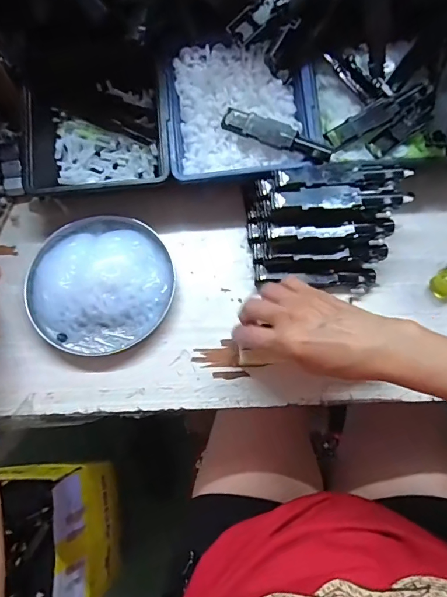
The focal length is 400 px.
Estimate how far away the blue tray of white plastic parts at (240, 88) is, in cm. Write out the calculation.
Endpoints: (168, 112), (319, 112)
Physical size ≈ 15.7 cm
Size in the image = 319 - 168 = 151 px
Depth = focal length * physical size / size in the image = 400 * 15.7 / 151 = 41.6 cm
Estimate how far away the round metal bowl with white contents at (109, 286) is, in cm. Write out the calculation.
Endpoints: (24, 285), (175, 285)
Physical size ≈ 15.0 cm
Size in the image = 175 - 24 = 151 px
Depth = focal length * physical size / size in the image = 400 * 15.0 / 151 = 39.7 cm
